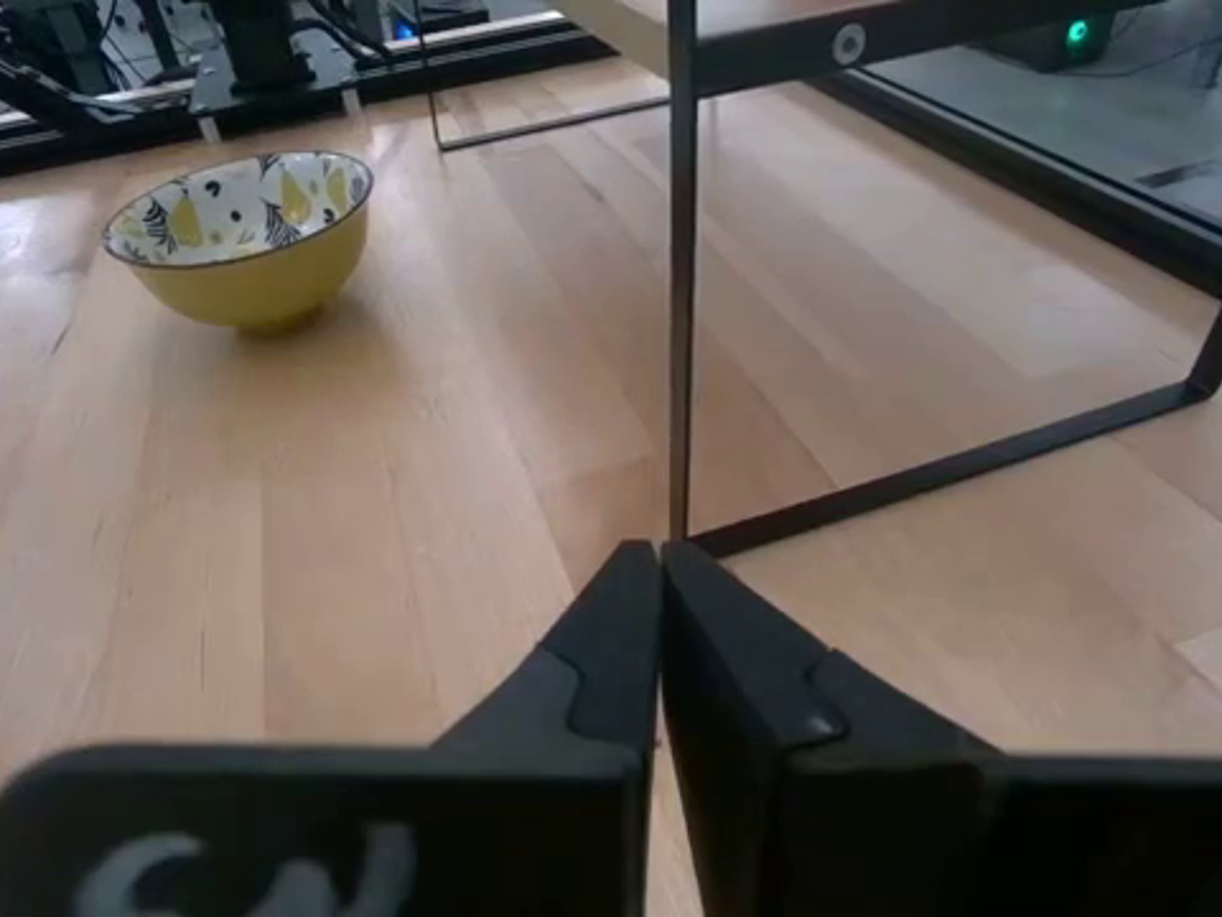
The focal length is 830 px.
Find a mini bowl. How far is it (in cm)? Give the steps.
Position in the image: (250, 268)
Edge pixels: (134, 271), (366, 221)
Apparent size = sqrt((366 - 134)^2 + (271 - 221)^2) = 237 px
True size ≈ 9.5 cm
Distance from the camera = focal length * true size / apparent size = 830 * 9.5 / 237 = 33.3 cm
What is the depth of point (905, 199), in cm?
42.3
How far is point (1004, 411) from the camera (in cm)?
29.1
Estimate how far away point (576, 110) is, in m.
0.583
